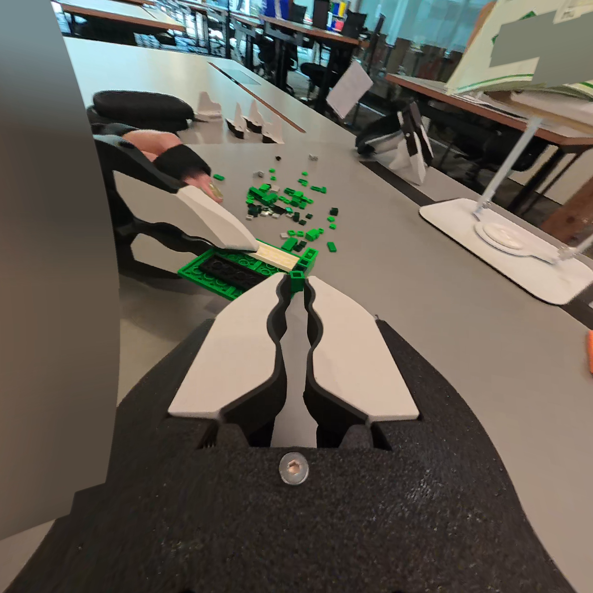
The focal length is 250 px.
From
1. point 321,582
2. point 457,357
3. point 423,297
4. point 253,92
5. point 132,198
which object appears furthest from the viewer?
point 253,92

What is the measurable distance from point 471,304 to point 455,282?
35 millimetres

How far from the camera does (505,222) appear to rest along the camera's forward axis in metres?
0.426

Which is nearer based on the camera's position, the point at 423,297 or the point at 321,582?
the point at 321,582

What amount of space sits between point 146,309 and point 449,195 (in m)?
0.542

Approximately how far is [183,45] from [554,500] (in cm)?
647.6

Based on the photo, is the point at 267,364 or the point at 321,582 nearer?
the point at 321,582

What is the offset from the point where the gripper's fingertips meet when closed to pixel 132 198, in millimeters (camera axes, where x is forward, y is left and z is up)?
(11, 102, 51)

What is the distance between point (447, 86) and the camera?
1.207 feet

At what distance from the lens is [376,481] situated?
4.8cm

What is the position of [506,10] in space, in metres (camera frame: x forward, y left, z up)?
(0.313, -0.264, 0.360)

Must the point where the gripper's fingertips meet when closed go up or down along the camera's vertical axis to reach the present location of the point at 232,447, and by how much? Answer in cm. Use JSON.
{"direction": "down", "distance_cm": 4.4}

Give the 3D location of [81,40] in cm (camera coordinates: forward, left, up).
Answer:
(98.8, 85.3, 101.7)

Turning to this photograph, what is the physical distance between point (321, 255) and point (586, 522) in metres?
0.281

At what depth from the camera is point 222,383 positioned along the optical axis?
70 millimetres

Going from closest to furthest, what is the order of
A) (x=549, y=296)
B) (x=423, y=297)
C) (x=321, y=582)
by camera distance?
1. (x=321, y=582)
2. (x=423, y=297)
3. (x=549, y=296)

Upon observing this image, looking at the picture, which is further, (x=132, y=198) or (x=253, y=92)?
(x=253, y=92)

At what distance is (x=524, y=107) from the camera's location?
0.312 m

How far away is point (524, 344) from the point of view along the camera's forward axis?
0.825ft

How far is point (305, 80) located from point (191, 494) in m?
5.968

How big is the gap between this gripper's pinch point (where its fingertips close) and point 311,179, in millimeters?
342

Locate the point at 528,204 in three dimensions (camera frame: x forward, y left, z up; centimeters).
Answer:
(245.0, -228.2, 90.5)

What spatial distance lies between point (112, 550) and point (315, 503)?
0.108 feet

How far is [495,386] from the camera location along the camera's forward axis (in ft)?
0.699

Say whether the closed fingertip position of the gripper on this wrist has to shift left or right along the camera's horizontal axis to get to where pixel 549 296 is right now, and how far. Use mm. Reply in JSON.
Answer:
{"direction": "right", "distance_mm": 310}

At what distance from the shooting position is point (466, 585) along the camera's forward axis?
1.45 inches

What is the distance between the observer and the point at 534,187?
4.842 ft
